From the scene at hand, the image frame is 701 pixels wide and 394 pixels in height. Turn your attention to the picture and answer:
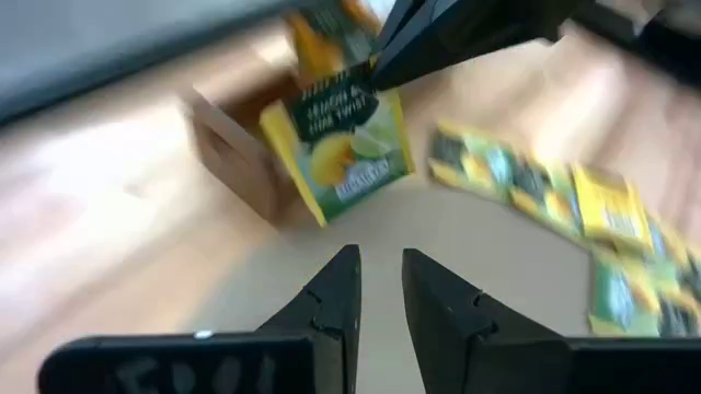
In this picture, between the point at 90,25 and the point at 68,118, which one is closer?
the point at 68,118

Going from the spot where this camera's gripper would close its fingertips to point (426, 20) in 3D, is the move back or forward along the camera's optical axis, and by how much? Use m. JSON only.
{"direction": "forward", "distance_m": 0.039}

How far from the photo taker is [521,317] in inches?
2.56

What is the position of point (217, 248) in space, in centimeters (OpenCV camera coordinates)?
(-8.6, 3.1, 22.4)

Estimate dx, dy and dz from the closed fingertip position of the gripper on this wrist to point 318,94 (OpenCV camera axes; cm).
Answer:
(-2.6, -6.5, 4.5)

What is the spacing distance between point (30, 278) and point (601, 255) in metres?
0.378

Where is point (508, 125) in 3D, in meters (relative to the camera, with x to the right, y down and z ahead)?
(0.150, -0.073, 0.342)

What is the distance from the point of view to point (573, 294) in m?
0.249

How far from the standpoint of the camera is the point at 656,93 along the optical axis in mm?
421

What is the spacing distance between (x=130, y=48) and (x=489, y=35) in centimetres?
27.8

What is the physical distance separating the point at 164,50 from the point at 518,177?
1.039 feet

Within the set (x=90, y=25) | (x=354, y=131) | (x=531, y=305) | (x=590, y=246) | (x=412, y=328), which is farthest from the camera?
(x=90, y=25)

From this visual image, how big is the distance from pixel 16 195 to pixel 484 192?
32.5 centimetres

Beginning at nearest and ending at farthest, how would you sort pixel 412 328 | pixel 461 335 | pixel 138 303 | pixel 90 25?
1. pixel 461 335
2. pixel 412 328
3. pixel 138 303
4. pixel 90 25

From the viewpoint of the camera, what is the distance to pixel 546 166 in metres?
0.314

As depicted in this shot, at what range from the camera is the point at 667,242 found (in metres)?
0.292

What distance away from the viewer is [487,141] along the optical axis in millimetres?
320

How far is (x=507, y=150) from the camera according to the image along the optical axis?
0.319m

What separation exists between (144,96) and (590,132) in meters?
0.417

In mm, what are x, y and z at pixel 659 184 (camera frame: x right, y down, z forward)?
(292, -15, 334)

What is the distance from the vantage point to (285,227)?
24.1 centimetres

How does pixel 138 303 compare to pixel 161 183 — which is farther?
pixel 161 183

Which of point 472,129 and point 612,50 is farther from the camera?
point 612,50

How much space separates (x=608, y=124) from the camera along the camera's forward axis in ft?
1.220

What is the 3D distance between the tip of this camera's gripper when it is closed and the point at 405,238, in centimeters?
14.6

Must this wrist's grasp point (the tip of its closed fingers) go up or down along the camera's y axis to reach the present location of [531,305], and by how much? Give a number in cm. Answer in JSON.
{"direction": "down", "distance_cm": 5.3}

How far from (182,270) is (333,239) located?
9.6cm
